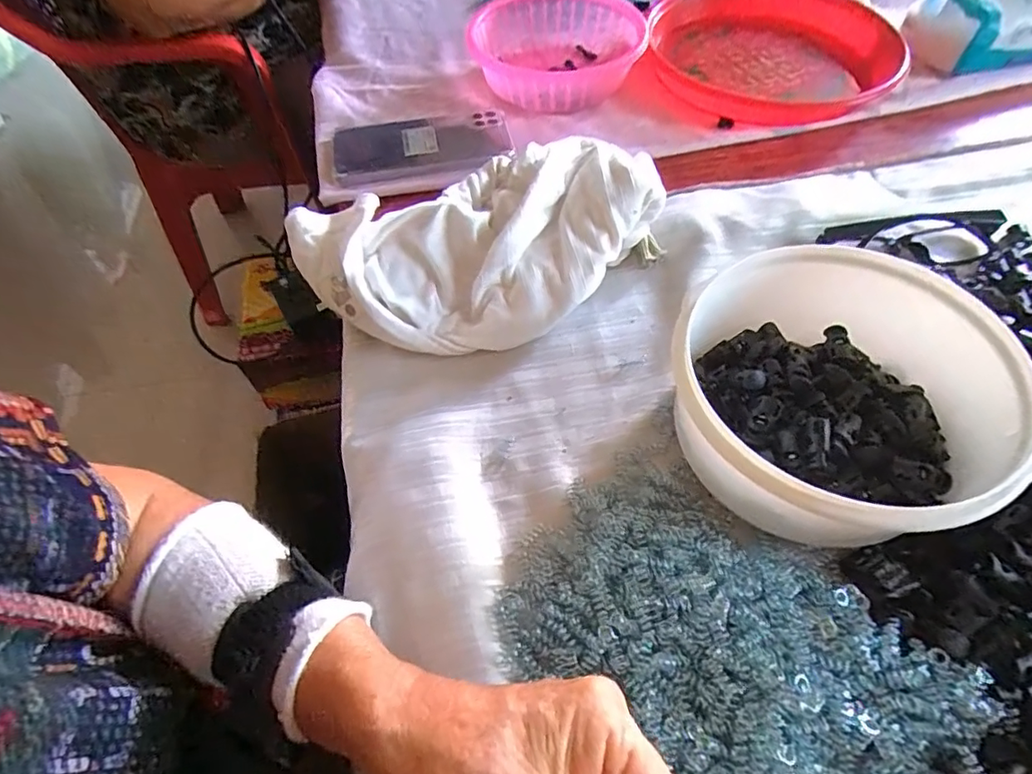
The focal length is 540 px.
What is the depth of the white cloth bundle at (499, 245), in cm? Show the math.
Edges: (314, 293), (665, 197)
Real span ≈ 26.8 cm
Apparent span = √((665 − 314)² + (293 − 197)²) = 364 px
Depth = focal length × real span / apparent span = 540 × 26.8 / 364 = 39.8 cm
